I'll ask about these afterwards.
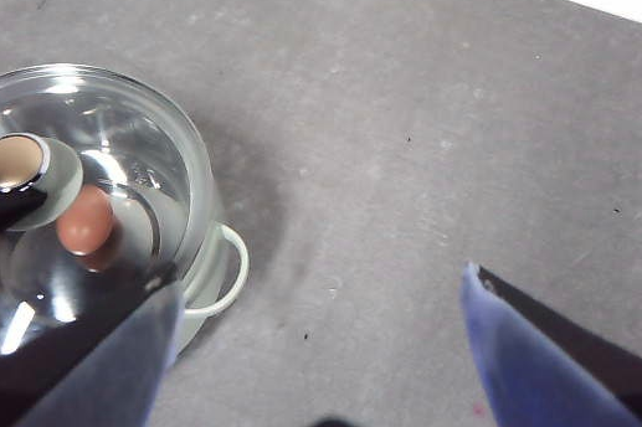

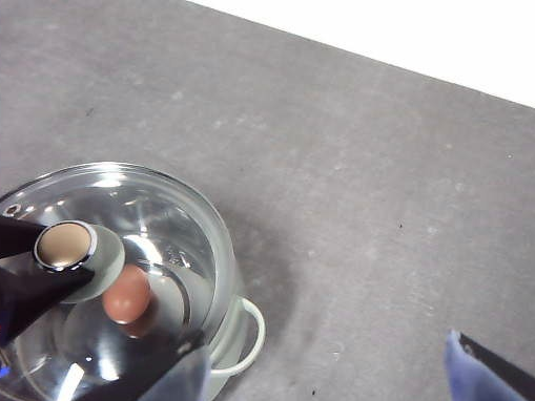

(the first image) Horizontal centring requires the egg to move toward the right.
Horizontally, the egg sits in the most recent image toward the left.
